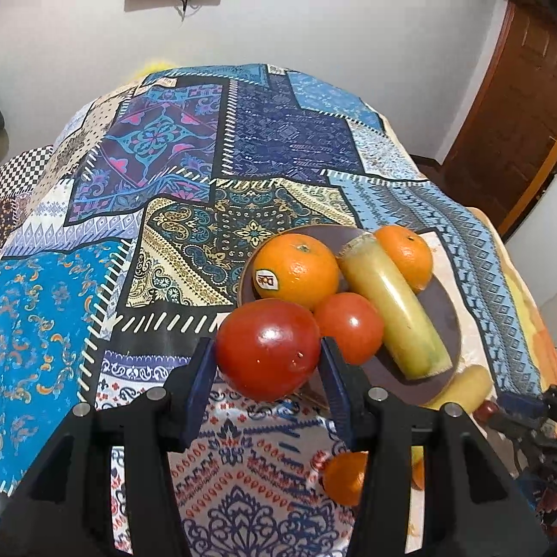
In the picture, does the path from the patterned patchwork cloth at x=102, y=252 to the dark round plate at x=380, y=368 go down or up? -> Down
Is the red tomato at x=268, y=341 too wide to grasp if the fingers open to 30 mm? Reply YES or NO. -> YES
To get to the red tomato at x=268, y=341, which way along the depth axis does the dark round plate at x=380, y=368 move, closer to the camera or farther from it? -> Closer
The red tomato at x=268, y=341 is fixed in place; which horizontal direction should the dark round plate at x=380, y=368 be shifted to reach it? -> Left
